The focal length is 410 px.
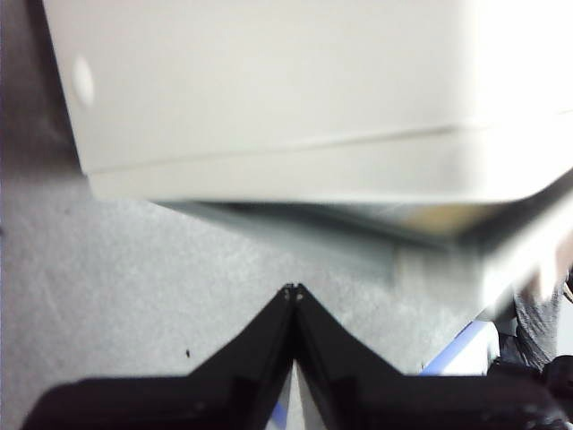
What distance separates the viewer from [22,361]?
0.638 feet

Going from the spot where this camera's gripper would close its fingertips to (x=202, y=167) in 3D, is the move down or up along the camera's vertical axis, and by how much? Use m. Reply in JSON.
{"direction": "up", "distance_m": 0.045}

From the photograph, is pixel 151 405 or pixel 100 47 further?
pixel 100 47

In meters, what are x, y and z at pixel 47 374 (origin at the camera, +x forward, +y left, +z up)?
(0.202, 0.122, -0.079)

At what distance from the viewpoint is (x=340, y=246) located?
0.445 feet

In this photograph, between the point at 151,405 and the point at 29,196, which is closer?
the point at 151,405

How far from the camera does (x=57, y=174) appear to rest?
0.204 meters

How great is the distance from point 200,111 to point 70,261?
136mm

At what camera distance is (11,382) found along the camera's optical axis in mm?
191

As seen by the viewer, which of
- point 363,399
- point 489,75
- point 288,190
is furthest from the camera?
point 288,190

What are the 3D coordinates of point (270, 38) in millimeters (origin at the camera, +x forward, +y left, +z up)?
(96, 5, 42)

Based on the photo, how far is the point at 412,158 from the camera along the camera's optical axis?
3.42 inches

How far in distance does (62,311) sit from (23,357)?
2.6cm

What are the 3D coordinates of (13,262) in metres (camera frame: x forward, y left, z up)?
(0.192, 0.131, -0.022)

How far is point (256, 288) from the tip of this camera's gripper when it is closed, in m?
0.176

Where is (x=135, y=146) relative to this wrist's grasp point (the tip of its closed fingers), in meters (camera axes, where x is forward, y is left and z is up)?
(0.020, 0.056, 0.054)

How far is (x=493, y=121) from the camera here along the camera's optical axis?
78mm

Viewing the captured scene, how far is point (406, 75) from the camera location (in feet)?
0.267

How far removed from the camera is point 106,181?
0.162 m

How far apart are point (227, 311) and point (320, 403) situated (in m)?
0.203

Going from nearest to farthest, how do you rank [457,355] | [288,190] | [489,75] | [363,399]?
[363,399], [489,75], [288,190], [457,355]

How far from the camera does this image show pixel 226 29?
0.337ft

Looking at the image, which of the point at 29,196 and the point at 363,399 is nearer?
the point at 363,399

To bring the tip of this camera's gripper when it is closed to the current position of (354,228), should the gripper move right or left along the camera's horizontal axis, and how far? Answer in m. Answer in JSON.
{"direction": "right", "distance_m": 0.021}

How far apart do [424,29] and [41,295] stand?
206 mm

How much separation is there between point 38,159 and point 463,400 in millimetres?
212

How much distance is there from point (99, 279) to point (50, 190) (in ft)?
0.172
